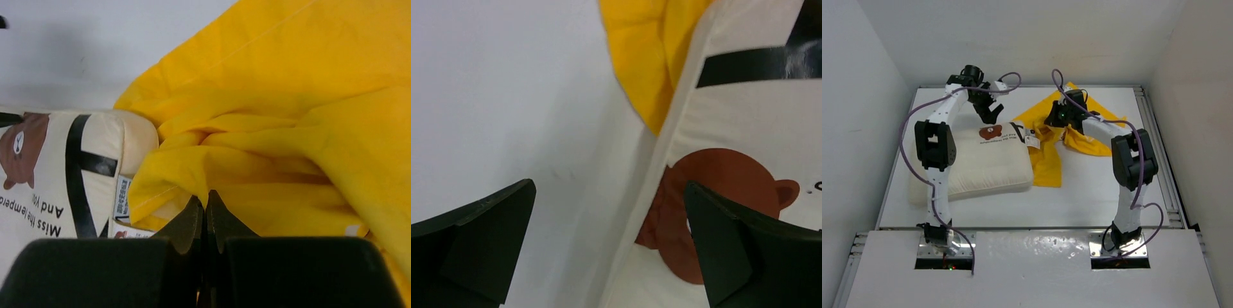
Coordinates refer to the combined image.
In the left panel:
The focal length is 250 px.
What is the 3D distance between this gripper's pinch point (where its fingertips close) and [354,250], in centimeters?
11.8

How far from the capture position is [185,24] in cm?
26.3

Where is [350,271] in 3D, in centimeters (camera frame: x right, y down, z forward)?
(1.8, 1.5, 3.1)

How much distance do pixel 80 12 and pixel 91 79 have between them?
9.6 centimetres

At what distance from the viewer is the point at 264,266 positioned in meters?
0.032

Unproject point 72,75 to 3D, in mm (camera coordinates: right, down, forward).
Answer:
(-189, -112, 347)

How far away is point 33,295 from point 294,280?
1.24 inches

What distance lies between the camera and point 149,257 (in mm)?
33

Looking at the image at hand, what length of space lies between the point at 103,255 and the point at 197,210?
0.249ft

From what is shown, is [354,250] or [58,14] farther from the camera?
[58,14]

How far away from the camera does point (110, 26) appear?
12.35 inches

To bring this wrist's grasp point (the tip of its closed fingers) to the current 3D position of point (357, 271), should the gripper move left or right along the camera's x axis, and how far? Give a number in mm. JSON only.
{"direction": "right", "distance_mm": 21}

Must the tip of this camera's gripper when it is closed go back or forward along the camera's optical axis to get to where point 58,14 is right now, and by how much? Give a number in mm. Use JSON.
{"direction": "forward", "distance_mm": 211}

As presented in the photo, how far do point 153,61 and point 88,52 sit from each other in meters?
0.114

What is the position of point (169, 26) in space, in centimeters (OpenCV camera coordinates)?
(-4.2, -14.0, 27.2)

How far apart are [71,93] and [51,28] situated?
0.357 ft

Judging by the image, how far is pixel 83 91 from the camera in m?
0.338

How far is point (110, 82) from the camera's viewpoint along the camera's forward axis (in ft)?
1.035

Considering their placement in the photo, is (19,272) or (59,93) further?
(59,93)

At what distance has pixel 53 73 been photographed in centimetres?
36.6

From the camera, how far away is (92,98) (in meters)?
0.331

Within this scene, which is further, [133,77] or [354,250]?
[133,77]

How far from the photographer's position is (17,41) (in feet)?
1.347

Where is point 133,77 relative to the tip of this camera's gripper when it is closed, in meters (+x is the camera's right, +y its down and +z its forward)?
(-0.086, -0.116, 0.148)

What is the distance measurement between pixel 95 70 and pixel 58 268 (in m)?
0.347
